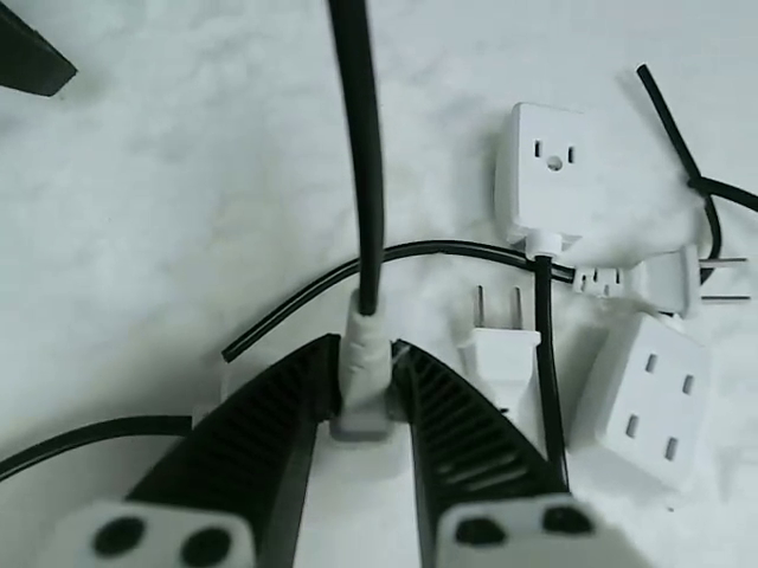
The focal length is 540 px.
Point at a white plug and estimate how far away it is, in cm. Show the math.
Pixel: (641, 413)
Edges: (622, 485), (665, 325)
Apparent size = √((665 − 622)² + (485 − 325)²) = 166 px
Physical size ≈ 5.1 cm
Distance = focal length × physical size / apparent size = 540 × 5.1 / 166 = 16.6 cm
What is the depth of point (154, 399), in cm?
15.3
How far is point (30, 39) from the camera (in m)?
0.151
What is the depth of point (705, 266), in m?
0.194
